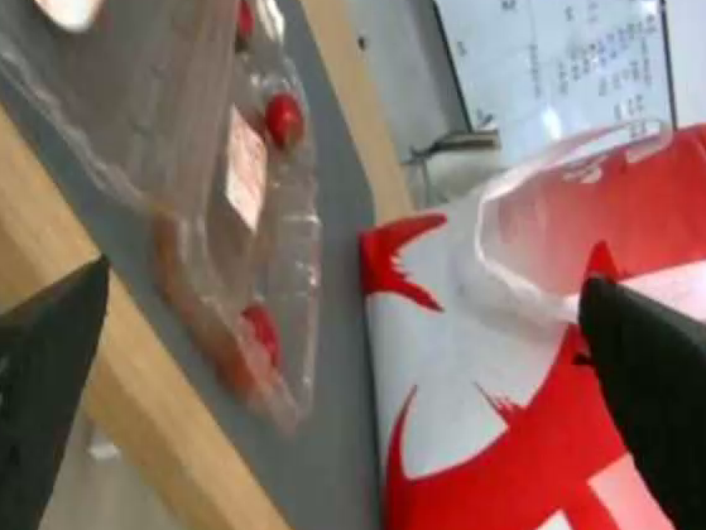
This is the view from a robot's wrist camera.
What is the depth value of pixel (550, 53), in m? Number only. 3.035
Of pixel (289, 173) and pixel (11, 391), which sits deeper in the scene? pixel (289, 173)
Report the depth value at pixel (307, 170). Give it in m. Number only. 0.361
